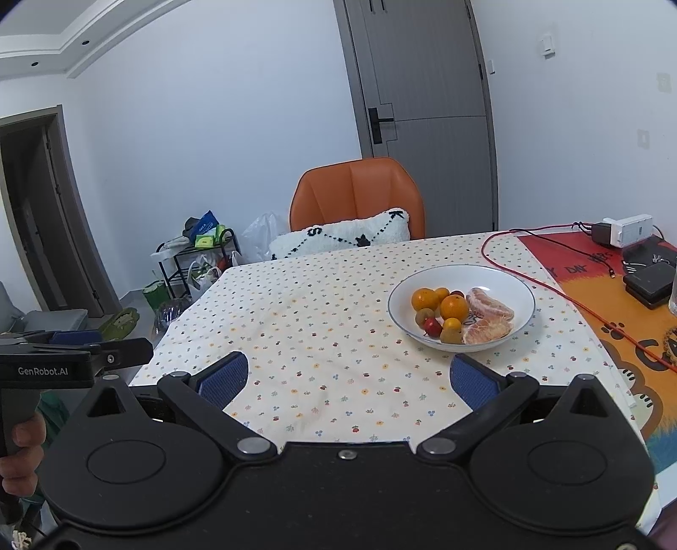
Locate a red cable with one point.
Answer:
(551, 288)

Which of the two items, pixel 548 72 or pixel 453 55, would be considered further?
pixel 453 55

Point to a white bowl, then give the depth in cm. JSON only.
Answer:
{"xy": [508, 279], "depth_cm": 44.2}

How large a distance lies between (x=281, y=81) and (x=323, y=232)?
53.83 inches

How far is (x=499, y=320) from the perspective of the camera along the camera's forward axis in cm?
37.9

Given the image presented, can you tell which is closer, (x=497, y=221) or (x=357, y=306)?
(x=357, y=306)

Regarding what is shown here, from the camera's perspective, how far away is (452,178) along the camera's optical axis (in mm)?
1951

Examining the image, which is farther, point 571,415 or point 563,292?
point 563,292

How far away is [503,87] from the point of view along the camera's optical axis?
141.1 cm

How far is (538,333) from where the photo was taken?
370mm

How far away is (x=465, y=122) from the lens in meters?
1.764

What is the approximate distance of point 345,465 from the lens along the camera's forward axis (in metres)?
0.052

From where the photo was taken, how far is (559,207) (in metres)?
1.158

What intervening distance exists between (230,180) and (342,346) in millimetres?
1993

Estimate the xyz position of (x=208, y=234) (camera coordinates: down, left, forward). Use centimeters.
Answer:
(-32.3, 99.7, 209.7)

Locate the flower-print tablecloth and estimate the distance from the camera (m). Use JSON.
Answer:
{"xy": [317, 322], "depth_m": 0.500}

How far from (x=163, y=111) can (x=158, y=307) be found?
1.473 meters

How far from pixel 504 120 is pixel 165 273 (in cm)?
260.8

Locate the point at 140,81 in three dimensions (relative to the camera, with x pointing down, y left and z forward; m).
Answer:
(-1.537, 1.610, 1.689)

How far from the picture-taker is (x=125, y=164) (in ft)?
6.583
